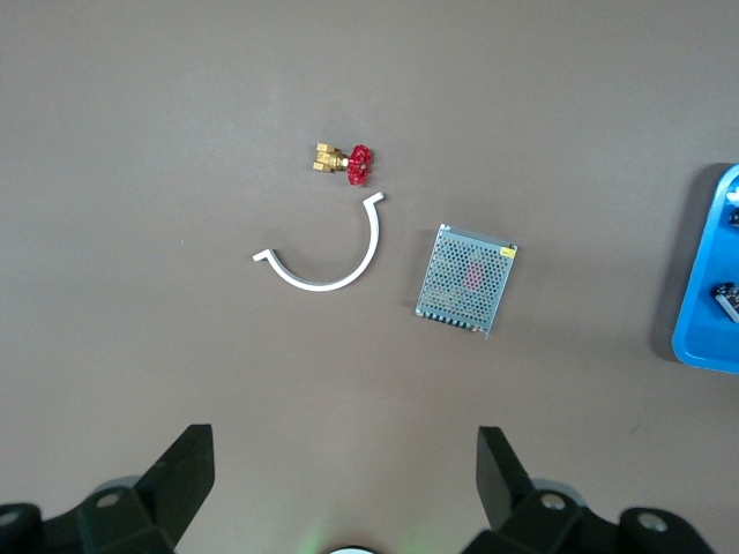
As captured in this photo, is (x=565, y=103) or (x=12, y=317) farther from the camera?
(x=12, y=317)

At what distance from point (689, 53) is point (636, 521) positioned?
25.14 inches

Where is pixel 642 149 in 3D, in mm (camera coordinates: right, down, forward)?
(342, -168, 563)

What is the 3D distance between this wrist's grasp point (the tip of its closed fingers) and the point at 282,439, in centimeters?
57.4

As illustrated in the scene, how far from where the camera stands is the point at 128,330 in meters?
0.685

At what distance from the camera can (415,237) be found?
61.4 centimetres

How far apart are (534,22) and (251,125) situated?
1.265 ft

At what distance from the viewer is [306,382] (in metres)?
0.672

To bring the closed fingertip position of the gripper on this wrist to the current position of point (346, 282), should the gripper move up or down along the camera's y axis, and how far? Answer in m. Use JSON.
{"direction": "up", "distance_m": 0.062}

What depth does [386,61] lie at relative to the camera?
0.576 m

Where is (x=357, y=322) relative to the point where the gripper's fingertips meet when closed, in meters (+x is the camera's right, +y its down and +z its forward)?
(-0.012, -0.004, 0.482)

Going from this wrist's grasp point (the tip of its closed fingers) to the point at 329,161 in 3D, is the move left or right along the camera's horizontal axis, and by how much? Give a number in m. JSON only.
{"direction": "left", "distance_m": 0.046}

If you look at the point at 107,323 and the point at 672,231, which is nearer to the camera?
the point at 672,231

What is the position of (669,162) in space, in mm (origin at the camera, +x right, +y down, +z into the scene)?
(375, -152, 562)

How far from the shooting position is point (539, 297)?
611 millimetres

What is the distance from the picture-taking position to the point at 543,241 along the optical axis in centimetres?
59.7

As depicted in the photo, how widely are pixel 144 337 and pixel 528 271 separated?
1.889ft

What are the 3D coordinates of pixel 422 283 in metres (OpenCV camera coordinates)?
(0.068, 0.002, 0.626)

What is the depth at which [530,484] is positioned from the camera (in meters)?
0.115

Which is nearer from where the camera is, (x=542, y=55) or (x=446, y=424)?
(x=542, y=55)

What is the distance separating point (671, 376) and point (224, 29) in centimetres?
76.7

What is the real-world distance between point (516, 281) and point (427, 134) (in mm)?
230

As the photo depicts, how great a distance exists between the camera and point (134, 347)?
2.263ft

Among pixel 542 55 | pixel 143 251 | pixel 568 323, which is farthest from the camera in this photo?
pixel 143 251

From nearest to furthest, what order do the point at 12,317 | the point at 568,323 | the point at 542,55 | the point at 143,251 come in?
the point at 542,55 < the point at 568,323 < the point at 143,251 < the point at 12,317

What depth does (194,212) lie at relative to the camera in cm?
64.0

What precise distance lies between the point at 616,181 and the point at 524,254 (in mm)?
146
